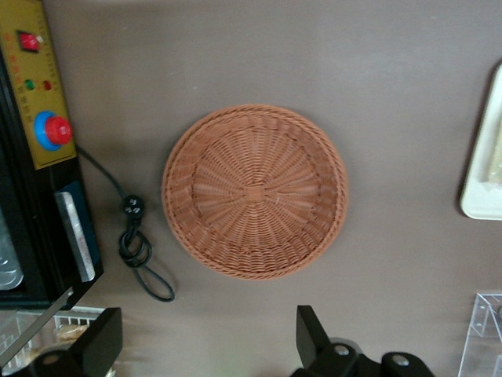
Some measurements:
Q1. Would making a life-size cutout of the round reddish-brown woven basket seen at (255, 195) as large as the red stop button seen at (58, 129) really is require scaling it up?
A1. no

Q2. As a diptych made by cutting this image in two, which panel shows the red stop button seen at (58, 129), right or left?
A2. left

Q3. Photographed from the same distance, which would take up more pixels in the image, the round reddish-brown woven basket seen at (255, 195) or the red stop button seen at (58, 129)?
A3. the round reddish-brown woven basket

